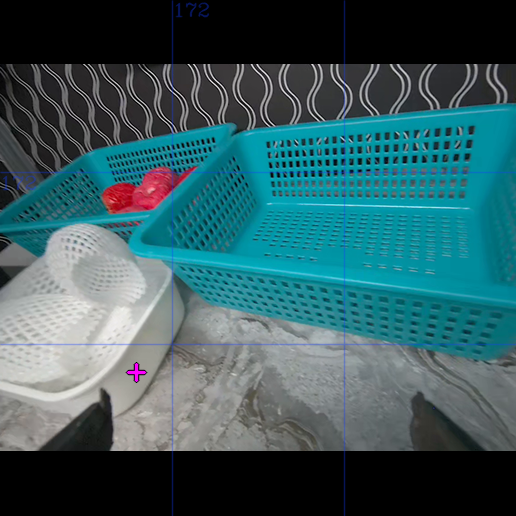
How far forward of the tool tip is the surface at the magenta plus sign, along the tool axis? About 13.2 centimeters
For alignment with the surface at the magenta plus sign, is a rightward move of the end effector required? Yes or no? No
